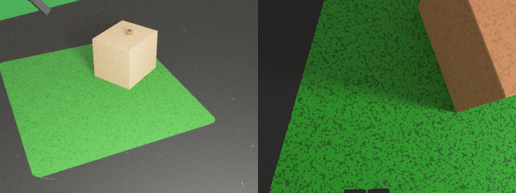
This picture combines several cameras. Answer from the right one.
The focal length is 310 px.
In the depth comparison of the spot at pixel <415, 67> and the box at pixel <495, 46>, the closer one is the box at pixel <495, 46>.
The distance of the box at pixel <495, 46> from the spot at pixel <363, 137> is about 14.4 centimeters.
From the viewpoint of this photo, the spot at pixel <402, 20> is 31.0 centimeters away.
